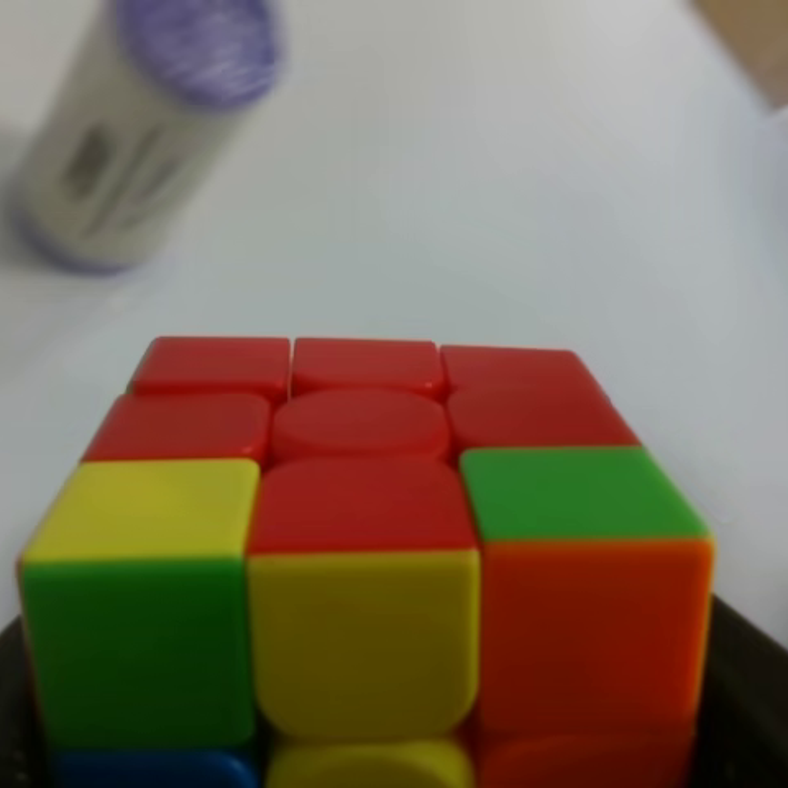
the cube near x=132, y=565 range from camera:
7.7 cm.
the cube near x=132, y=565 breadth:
1.7 cm.
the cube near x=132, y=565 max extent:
2.5 cm.
